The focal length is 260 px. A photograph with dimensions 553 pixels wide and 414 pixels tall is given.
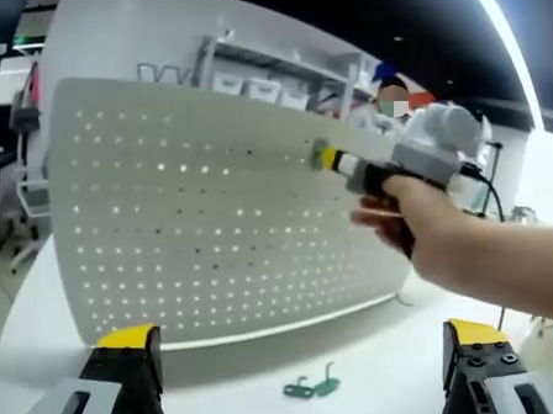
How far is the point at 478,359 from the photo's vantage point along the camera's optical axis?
0.195ft

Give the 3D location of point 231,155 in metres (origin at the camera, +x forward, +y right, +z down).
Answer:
(0.304, -0.054, -0.060)

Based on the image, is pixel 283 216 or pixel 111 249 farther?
pixel 283 216

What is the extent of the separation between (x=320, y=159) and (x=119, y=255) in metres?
0.30

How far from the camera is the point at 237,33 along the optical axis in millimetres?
2423

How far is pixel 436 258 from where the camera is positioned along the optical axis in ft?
0.56

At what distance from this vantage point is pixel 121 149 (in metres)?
0.24

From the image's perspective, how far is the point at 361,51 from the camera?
3.16 meters

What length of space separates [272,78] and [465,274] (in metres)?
2.97

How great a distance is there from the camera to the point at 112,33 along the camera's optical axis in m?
1.80

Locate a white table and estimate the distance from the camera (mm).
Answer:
[245, 407], 277 mm

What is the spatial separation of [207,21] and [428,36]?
265.8cm

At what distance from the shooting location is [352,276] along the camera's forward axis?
491 millimetres

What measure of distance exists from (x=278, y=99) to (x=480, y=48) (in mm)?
2778

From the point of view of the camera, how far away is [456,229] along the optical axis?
16.0 cm

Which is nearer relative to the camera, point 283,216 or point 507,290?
point 507,290

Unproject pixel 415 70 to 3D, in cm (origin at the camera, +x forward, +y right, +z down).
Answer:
(333.2, 215.9, -218.0)

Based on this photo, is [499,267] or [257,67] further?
[257,67]

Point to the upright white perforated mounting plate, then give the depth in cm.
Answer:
[195, 223], 31.1 cm
